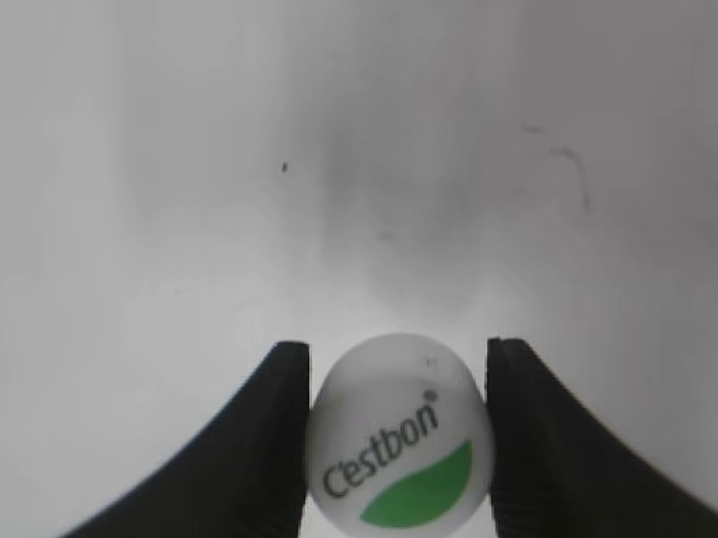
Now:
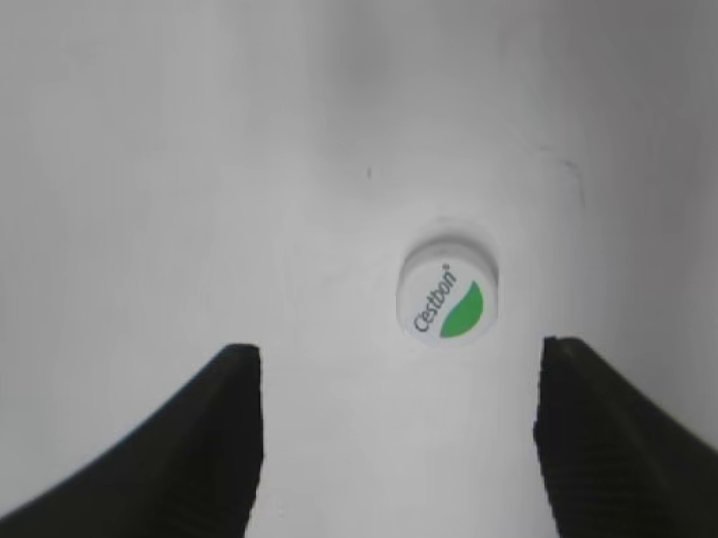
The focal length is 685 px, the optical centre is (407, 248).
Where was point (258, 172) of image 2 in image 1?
[112, 156]
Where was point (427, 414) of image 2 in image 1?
hidden
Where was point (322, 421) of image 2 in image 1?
hidden
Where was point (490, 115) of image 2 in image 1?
[463, 78]
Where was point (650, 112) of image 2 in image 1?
[702, 79]
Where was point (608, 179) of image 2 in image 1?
[634, 179]
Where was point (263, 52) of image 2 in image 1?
out of view
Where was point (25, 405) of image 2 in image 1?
out of view
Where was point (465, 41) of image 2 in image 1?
out of view
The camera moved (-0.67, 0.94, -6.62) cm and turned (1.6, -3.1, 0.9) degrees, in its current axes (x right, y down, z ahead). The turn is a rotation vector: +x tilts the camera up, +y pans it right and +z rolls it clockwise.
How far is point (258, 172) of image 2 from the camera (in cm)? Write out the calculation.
Match in image 1: (112, 156)
Lens distortion: small
Without the rotation = (112, 156) rotated by (-1.6, 3.1, -0.9) degrees = (155, 181)
Parallax in x = 155 - 258 = -103 px
Pixels from centre = 155 - 407 = -252 px
Depth = (focal length * move right - pixels from centre * move ahead) / parallax = (685 * (-0.67) - (-252) * (-6.62)) / (-103) = (-458.95 - 1668.24) / (-103) = -2127.19 / (-103) = 20.7 cm
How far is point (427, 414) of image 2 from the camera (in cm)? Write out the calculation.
Match in image 1: hidden, so can't triangulate
Estimated depth ~ 23.1 cm
